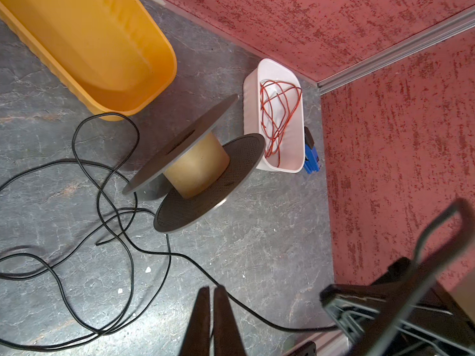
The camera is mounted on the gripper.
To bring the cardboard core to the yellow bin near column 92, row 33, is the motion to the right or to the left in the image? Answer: left
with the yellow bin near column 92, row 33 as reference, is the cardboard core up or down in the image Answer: down
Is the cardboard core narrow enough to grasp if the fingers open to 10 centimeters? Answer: yes
